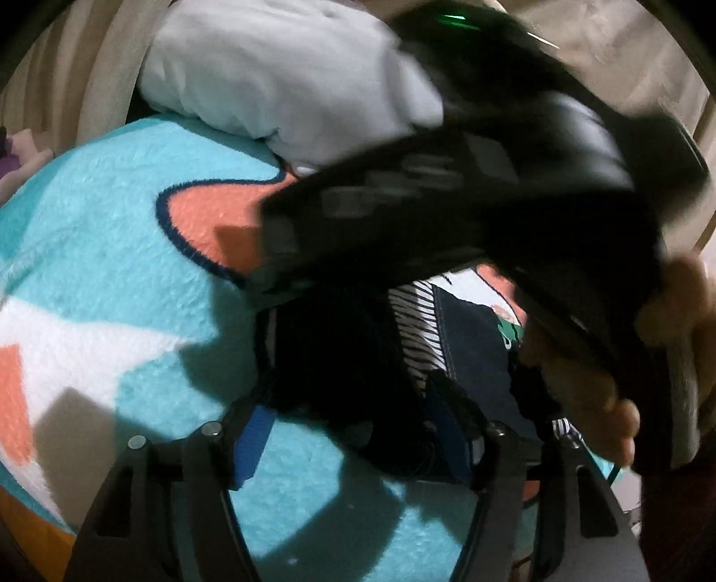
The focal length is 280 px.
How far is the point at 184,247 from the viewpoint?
0.398 feet

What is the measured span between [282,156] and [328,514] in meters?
0.29

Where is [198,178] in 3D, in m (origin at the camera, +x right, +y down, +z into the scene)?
(-0.112, -0.087, 0.159)

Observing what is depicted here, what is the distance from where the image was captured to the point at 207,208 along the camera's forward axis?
147 millimetres

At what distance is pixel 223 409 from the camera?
9.3 centimetres

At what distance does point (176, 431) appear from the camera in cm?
7.7

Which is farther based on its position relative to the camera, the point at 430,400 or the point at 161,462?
the point at 430,400

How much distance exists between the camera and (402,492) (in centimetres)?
10.8

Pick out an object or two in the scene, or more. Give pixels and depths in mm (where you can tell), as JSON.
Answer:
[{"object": "black-and-white striped band", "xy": [419, 323]}, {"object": "pants", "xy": [340, 354]}, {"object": "grey-white pillow", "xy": [278, 76], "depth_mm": 166}, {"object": "turquoise fleece blanket", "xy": [112, 251]}]

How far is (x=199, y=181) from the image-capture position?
6.24 inches

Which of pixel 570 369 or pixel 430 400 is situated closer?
pixel 570 369

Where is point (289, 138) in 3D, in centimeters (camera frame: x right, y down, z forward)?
(-6.1, -15.1, 22.0)

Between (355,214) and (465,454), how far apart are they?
73mm

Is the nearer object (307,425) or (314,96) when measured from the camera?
(307,425)

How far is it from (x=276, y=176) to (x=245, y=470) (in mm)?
229

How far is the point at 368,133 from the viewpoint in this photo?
0.22 metres

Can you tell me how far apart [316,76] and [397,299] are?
19.6 centimetres

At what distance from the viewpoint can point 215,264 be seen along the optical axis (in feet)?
0.42
